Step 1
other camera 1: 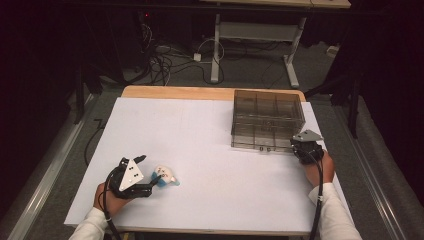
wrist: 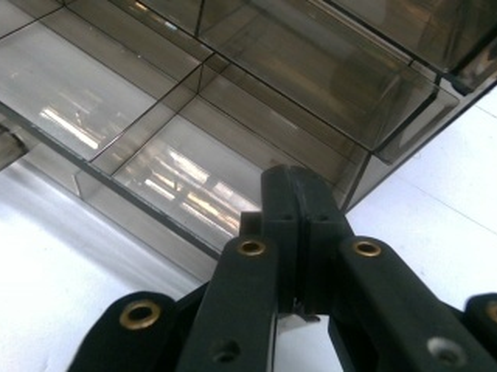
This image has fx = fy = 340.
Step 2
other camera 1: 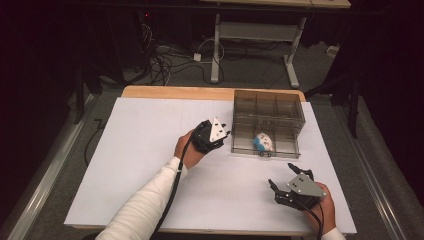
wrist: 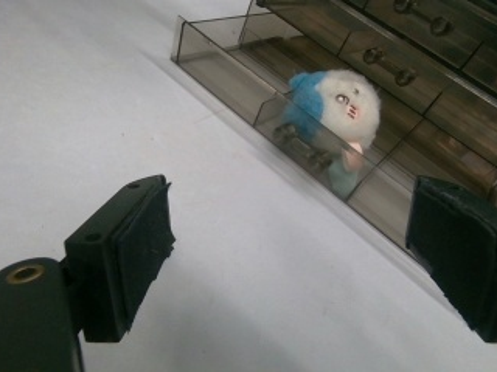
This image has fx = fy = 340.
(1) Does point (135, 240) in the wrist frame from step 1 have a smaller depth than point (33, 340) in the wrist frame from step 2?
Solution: no
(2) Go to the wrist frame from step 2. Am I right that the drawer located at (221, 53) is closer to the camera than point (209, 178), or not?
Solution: no
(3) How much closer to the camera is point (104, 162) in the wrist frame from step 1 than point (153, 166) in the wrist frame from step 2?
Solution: 3.5 cm
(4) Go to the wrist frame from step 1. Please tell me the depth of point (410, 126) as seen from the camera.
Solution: 9.9 cm
